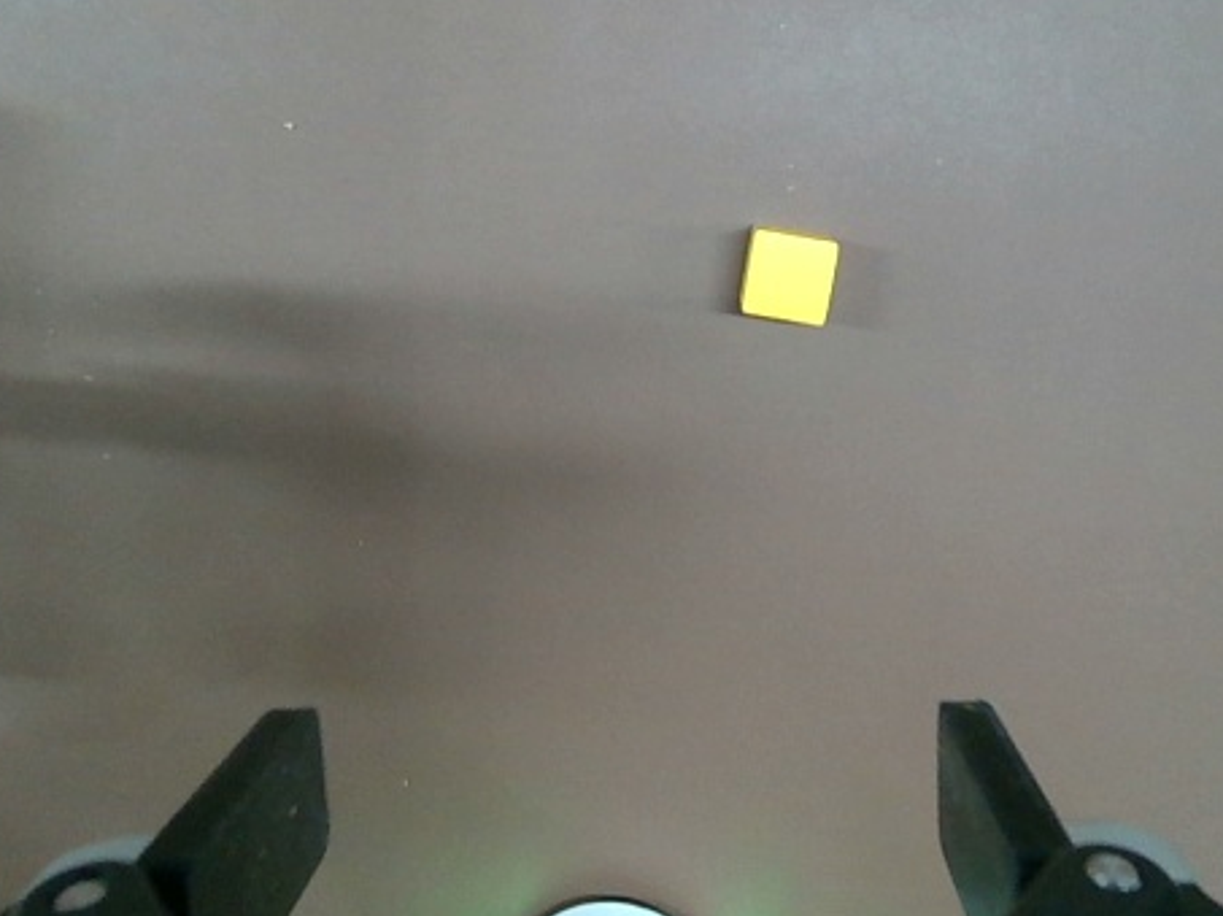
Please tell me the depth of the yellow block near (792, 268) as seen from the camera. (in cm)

61.4 centimeters

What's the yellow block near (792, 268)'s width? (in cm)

5.1 centimeters

